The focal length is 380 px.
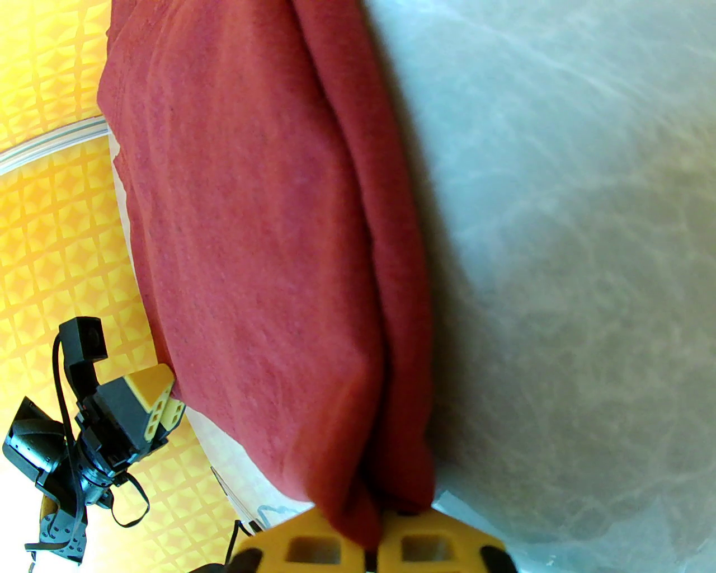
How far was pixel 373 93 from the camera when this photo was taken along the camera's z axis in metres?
0.05

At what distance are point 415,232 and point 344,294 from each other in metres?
0.01

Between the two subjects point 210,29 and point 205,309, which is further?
point 205,309

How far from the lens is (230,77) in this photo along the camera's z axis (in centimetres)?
7.4

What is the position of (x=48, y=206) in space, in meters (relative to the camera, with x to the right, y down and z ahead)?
(-0.579, -0.186, 0.491)

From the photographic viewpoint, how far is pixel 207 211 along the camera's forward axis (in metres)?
0.11

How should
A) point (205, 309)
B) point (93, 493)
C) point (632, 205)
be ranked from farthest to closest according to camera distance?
point (93, 493)
point (205, 309)
point (632, 205)

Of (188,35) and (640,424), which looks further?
(188,35)

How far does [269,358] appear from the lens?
10.8 cm

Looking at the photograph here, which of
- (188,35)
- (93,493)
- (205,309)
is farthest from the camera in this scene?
(93,493)

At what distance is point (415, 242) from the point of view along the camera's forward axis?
0.198 ft

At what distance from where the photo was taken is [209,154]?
0.316ft

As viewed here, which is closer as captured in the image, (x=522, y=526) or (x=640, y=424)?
(x=640, y=424)

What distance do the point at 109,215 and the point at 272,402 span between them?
0.66 m

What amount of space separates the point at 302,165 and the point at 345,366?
0.04 m

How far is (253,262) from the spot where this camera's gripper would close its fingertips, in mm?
67

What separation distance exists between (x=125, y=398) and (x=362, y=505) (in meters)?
0.25

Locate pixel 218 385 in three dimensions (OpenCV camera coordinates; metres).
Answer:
(-0.068, 0.039, 0.173)

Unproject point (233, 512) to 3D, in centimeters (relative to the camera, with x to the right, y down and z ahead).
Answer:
(-26.7, 45.0, 68.7)

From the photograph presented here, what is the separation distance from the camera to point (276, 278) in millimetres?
88

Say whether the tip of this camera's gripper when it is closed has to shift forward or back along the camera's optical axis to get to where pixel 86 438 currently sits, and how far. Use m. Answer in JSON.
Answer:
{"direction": "forward", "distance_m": 0.140}

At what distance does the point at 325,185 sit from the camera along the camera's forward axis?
0.06 meters

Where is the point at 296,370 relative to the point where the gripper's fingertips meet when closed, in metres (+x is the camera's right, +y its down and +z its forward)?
(-0.018, -0.032, 0.006)

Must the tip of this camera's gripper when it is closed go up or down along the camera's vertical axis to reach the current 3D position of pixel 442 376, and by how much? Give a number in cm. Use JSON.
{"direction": "up", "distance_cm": 3.4}

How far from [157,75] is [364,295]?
0.13m

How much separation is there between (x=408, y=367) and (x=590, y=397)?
0.107ft

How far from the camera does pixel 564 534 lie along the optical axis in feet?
0.20
